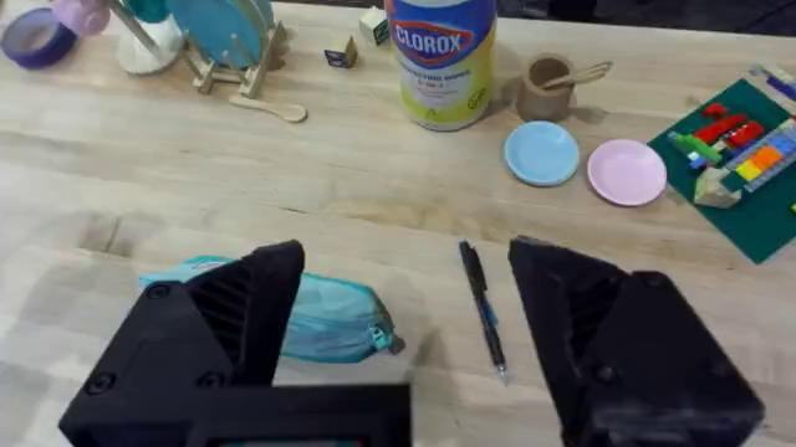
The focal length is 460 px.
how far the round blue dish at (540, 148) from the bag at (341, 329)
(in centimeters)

approximately 29.2 centimeters

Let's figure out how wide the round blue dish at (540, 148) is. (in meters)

approximately 0.078 meters

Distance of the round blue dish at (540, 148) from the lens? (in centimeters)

approximately 50.6 centimeters

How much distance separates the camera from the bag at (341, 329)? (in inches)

approximately 15.4 inches

